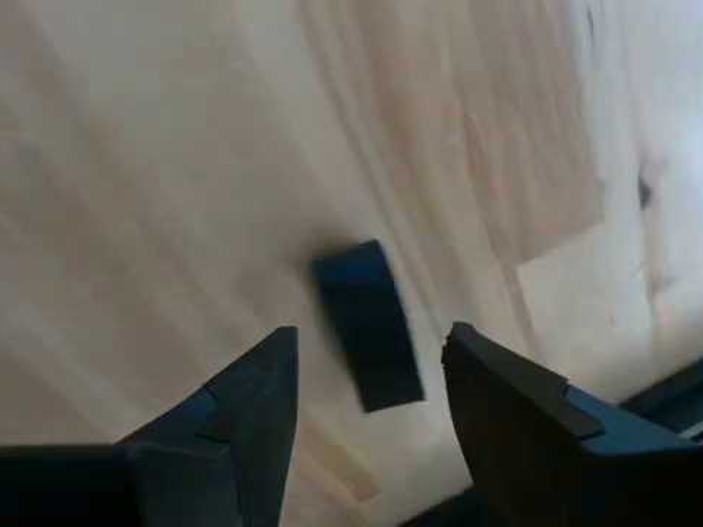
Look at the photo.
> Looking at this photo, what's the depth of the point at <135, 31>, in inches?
About 3.8 inches.
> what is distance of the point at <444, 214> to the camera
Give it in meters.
I'd say 0.136 meters.
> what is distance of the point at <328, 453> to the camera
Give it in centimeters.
Roughly 16.3 centimeters from the viewpoint.
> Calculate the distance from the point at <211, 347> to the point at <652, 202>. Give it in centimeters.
My estimate is 14.5 centimeters.
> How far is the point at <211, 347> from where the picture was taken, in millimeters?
Looks like 133 millimeters.
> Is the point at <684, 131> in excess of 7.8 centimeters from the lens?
Yes
